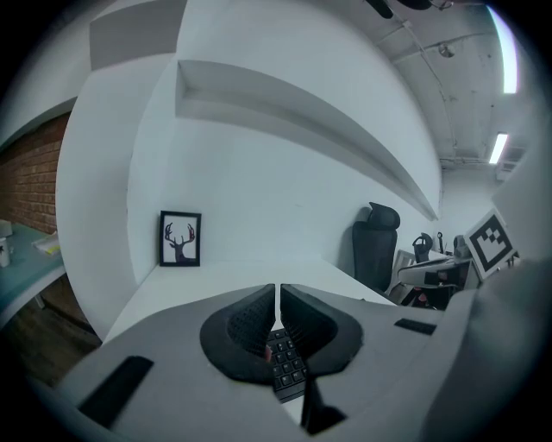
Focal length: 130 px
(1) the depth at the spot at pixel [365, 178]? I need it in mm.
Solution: The spot at pixel [365, 178] sits about 777 mm away.
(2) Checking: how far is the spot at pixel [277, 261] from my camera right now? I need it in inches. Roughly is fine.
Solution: Depth: 24 in.
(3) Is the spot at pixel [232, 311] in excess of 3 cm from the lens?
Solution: Yes
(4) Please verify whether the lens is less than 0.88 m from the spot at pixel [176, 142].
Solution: Yes
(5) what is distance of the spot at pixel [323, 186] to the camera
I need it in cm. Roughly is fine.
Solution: Around 65 cm.
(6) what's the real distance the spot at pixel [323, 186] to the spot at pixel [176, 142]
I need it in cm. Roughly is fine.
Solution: ~69 cm
